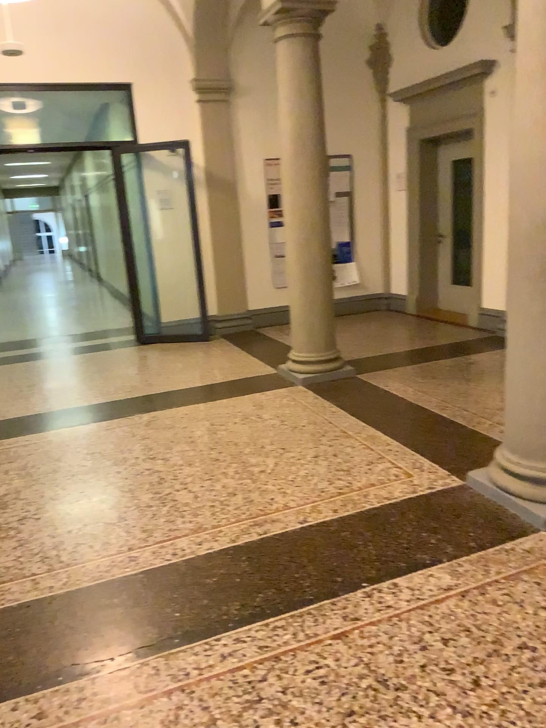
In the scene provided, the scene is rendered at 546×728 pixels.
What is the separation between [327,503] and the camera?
120 inches

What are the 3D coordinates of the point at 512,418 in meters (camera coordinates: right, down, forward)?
(1.12, 0.29, 2.80)

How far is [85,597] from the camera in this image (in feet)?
7.96

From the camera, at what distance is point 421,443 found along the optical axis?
12.1ft

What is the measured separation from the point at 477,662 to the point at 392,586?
465 millimetres

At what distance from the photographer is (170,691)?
1919mm

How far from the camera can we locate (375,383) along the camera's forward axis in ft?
16.3

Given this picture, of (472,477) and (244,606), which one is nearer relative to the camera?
(244,606)

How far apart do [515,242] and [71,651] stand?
241 cm

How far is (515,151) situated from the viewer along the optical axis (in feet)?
8.61

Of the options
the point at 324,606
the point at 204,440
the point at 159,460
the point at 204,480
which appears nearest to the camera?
the point at 324,606

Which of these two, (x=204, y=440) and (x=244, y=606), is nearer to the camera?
(x=244, y=606)

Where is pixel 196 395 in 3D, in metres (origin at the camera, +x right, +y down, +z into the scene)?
(-0.62, 0.32, 4.94)

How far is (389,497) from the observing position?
3.05 metres

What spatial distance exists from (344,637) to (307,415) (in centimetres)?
230

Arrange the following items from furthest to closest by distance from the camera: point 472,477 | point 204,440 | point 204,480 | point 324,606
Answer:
point 204,440
point 204,480
point 472,477
point 324,606

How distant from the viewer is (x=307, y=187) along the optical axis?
493 centimetres

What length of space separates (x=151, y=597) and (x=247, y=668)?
57cm

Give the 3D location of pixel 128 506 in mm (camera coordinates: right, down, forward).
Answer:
(-758, 792, 3178)

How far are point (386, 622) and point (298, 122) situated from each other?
3.92 metres

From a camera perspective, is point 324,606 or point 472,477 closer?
point 324,606

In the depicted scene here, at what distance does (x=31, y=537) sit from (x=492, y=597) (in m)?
2.10

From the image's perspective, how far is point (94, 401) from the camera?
16.2ft
